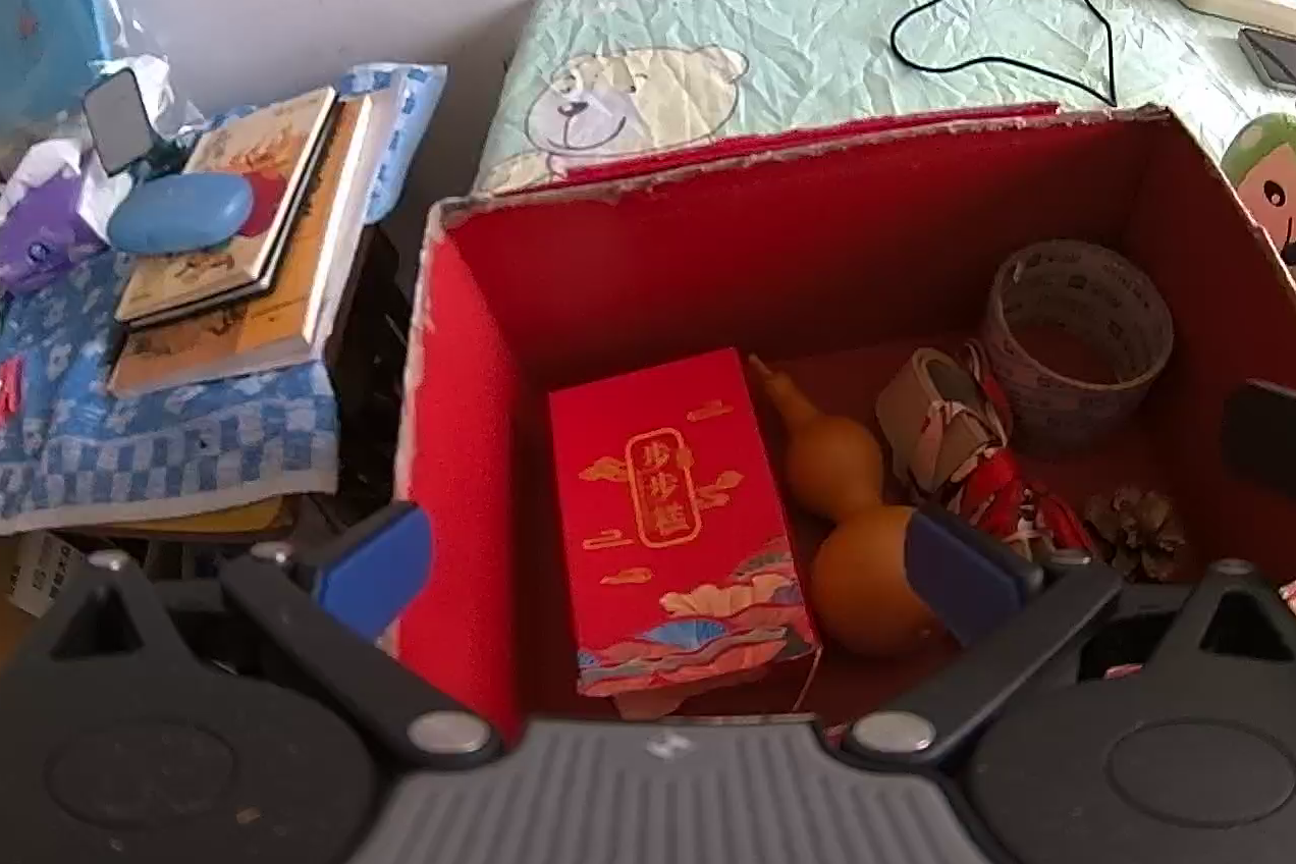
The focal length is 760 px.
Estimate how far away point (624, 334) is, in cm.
33.4
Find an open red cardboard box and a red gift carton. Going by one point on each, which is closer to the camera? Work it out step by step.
Open red cardboard box: pixel (805, 252), depth ≈ 30.1 cm
Red gift carton: pixel (672, 517), depth ≈ 27.3 cm
Depths: 27.3 < 30.1
Closer: red gift carton
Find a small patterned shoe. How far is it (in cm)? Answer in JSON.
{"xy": [942, 425], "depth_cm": 28.1}
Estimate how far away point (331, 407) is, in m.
0.409
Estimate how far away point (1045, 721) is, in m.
0.057
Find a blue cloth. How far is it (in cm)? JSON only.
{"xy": [122, 455], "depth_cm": 40.1}
